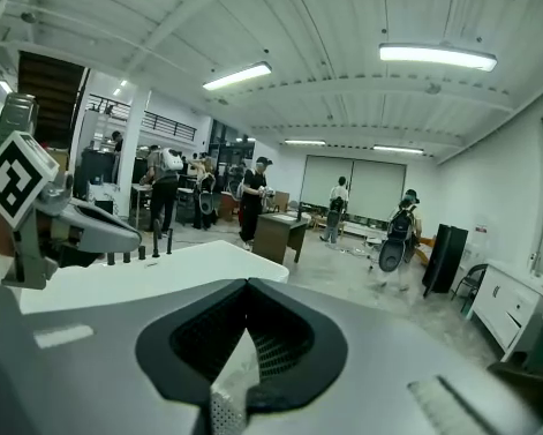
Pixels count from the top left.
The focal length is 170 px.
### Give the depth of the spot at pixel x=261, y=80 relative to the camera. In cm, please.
The camera is 226.4 cm from the spot at pixel x=261, y=80.

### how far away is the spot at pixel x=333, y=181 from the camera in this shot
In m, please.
It's about 4.875 m away.

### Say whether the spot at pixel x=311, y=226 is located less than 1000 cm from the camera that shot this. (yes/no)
Yes.

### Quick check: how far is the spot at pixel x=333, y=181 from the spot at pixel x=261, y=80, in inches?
Close to 136.2 in.

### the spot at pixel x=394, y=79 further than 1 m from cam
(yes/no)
Yes.

